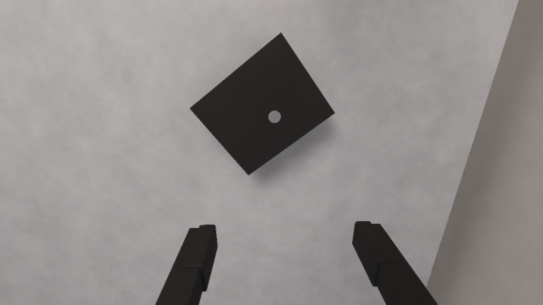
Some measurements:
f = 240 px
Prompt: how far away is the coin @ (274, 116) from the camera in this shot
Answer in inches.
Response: 15.1

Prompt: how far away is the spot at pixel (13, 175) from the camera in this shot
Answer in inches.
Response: 19.4

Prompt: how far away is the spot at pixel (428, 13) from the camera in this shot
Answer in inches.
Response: 16.5

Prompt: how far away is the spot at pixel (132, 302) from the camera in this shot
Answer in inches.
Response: 24.2

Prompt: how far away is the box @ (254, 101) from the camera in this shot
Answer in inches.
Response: 14.8

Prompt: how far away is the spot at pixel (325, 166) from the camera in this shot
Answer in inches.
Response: 20.0

